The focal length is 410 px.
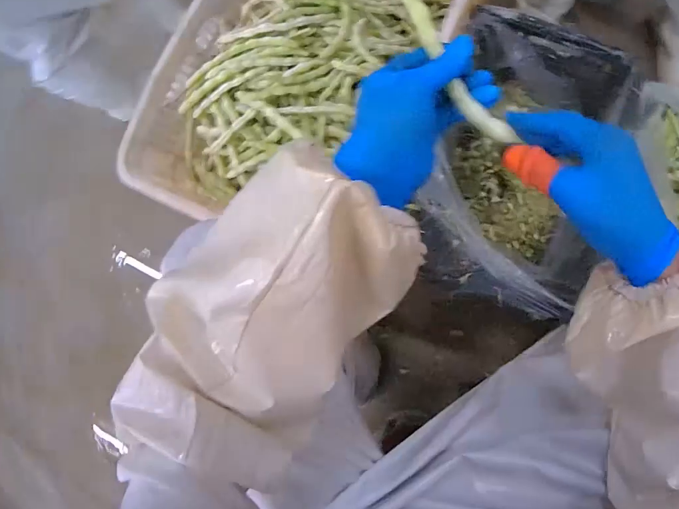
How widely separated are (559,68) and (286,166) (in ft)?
1.783

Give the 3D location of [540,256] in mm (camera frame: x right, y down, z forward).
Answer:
(326, 6, 611)

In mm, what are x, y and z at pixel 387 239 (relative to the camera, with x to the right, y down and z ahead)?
(27, -9, 230)

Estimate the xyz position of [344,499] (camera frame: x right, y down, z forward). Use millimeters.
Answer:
(-6, 240, 351)

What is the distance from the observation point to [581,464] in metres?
0.299

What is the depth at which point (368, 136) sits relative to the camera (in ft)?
0.803

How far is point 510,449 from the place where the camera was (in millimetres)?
337

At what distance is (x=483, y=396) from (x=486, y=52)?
481 millimetres

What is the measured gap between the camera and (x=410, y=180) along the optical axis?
0.256 meters

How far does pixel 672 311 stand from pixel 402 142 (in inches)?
7.58

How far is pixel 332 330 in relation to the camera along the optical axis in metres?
0.252

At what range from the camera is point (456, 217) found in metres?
0.503

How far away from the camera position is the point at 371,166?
0.790ft

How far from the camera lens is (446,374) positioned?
29.15 inches

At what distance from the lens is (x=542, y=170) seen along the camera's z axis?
0.769 ft
